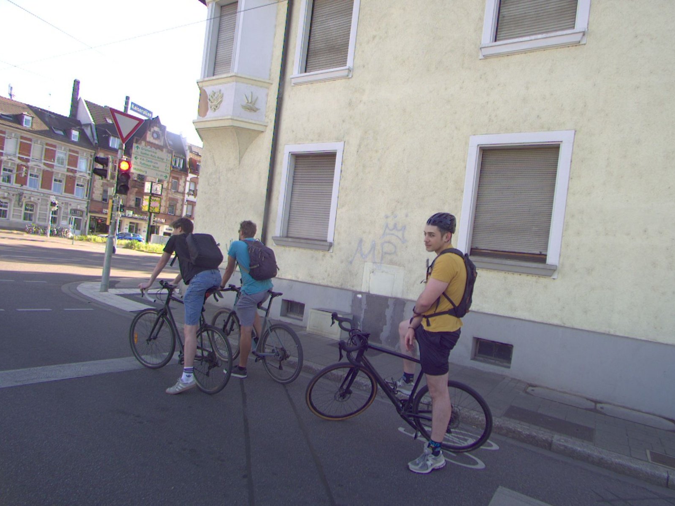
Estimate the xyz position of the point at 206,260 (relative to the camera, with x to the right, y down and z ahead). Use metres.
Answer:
(-1.33, 0.07, 4.31)

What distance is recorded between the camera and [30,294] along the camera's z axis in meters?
9.00

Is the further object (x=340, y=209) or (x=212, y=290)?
(x=340, y=209)

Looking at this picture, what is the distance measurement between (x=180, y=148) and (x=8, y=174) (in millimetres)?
24971

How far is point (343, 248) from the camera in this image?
26.3 feet

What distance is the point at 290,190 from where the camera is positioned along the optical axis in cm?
903

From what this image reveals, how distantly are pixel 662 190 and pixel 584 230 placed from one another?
1.02 metres

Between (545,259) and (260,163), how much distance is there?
20.3 feet

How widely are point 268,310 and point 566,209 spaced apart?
4.43 meters

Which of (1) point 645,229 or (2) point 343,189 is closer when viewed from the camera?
(1) point 645,229

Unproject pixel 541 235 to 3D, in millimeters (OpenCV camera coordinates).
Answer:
(3117, -261, 6211)

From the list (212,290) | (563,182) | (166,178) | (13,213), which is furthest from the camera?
(13,213)

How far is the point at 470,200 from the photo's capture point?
670cm

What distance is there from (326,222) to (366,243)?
1124 millimetres

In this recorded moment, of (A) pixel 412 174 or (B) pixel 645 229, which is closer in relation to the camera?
(B) pixel 645 229

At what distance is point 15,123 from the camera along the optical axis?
163 feet

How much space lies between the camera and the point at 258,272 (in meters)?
4.97

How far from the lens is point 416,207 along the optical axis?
285 inches

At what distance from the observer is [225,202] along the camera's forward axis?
9950 mm

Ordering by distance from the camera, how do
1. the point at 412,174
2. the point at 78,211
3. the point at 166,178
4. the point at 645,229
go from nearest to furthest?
1. the point at 645,229
2. the point at 412,174
3. the point at 166,178
4. the point at 78,211

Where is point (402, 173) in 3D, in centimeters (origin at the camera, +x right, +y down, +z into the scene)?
(117, -135, 740)

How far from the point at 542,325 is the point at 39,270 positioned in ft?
47.0

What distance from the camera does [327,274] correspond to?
26.8ft
